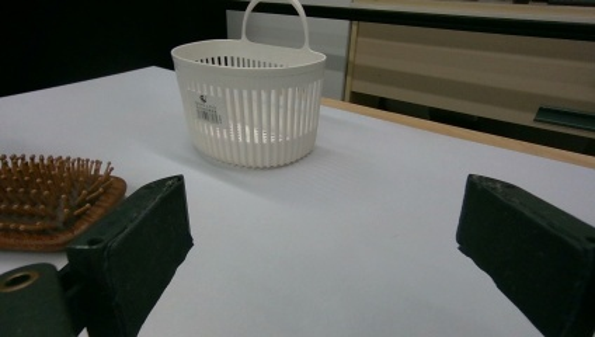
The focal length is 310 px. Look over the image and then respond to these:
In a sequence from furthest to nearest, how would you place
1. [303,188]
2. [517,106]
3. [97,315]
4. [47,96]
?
[517,106], [47,96], [303,188], [97,315]

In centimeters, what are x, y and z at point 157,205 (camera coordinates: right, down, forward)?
(-3.4, 0.9, 7.5)

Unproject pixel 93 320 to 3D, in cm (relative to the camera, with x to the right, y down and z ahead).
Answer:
(-4.1, 3.1, 6.1)

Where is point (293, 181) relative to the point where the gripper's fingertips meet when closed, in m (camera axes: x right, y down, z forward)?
(-0.011, 0.006, 0.179)

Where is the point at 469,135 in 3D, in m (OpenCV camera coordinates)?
(0.252, -0.048, 0.443)

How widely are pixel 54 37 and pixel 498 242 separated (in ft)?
5.067

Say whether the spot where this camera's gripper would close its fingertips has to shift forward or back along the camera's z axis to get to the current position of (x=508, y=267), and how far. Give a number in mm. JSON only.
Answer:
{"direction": "back", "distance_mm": 35}

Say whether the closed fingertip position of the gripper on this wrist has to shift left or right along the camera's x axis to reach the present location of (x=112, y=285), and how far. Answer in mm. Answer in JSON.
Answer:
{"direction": "left", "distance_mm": 45}

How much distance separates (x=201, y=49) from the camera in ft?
1.160

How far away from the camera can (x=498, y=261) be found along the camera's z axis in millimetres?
81

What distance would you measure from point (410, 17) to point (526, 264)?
1.094 meters

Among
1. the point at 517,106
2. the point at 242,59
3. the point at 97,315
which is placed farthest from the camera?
the point at 517,106

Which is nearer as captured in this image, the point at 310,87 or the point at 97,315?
the point at 97,315

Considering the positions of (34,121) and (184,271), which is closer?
(184,271)

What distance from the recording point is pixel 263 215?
0.810ft

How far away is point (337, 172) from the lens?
30.9 cm

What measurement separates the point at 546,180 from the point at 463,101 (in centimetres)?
113.9

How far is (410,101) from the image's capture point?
141.8cm

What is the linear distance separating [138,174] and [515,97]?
1.394 m

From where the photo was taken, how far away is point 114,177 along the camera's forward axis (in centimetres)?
25.2

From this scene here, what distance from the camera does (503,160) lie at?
0.337m

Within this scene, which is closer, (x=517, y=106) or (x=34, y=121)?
(x=34, y=121)

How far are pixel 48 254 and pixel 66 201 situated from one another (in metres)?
0.036

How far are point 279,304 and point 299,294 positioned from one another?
0.013 meters

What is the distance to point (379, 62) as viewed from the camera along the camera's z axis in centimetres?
140.4

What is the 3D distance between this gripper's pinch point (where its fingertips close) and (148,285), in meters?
0.064

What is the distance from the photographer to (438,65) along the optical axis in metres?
1.285
